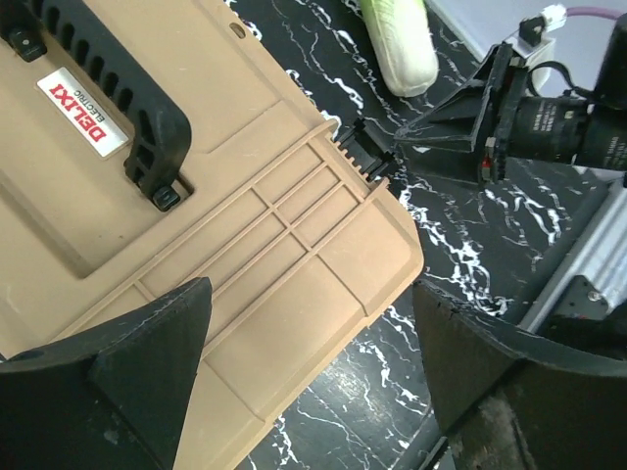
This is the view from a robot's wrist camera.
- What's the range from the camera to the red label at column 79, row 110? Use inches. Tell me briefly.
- Estimated at 9.1 inches.
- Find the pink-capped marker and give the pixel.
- This photo doesn't show any pink-capped marker.
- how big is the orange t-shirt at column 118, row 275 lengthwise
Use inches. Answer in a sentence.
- This image doesn't seem to have an orange t-shirt in it.
